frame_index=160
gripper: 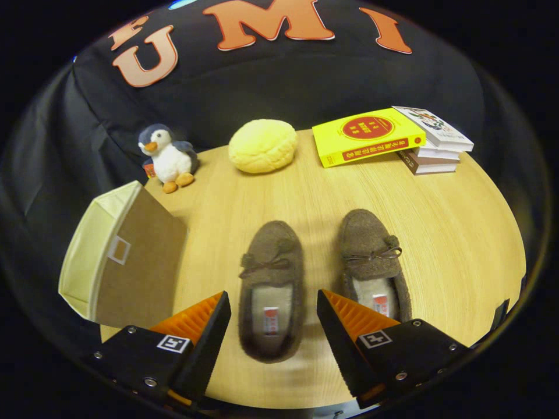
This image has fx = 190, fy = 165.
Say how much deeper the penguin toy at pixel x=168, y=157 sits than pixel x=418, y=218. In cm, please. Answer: 15.6 cm.
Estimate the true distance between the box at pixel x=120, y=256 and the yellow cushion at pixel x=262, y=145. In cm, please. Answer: 35.5 cm.
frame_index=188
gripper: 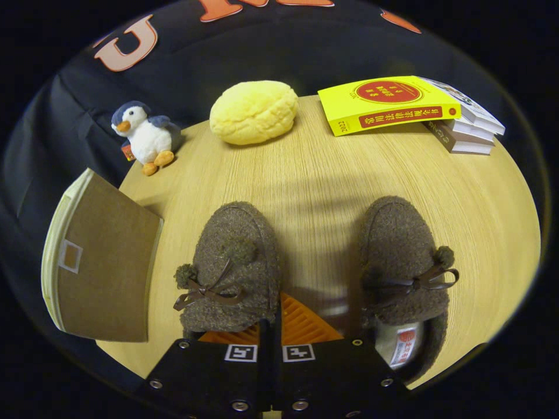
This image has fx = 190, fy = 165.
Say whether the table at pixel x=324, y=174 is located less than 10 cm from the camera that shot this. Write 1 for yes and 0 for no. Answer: 0
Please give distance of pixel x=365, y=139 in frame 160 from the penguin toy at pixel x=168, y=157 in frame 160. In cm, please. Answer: 50.4 cm.
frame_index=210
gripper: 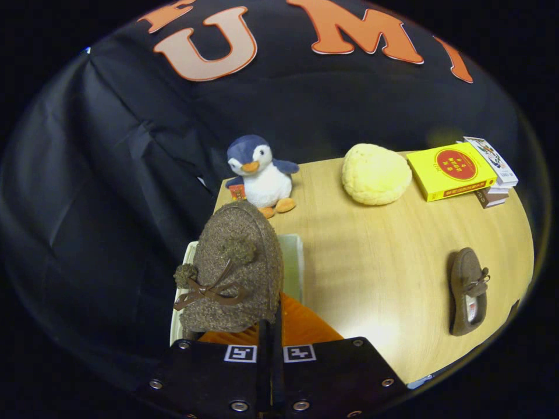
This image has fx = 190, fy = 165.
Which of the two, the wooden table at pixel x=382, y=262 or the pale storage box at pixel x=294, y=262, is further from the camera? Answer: The wooden table.
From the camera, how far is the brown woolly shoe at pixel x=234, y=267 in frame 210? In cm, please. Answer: 11.8 cm.
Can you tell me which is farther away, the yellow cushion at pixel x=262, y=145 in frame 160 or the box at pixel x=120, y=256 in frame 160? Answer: The yellow cushion.
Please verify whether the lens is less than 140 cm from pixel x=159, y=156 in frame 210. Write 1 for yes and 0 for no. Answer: 1
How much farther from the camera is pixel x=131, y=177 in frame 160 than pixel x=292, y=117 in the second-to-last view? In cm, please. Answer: 45.0 cm.
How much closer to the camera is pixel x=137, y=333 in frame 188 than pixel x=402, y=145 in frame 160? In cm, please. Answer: 18.4 cm.
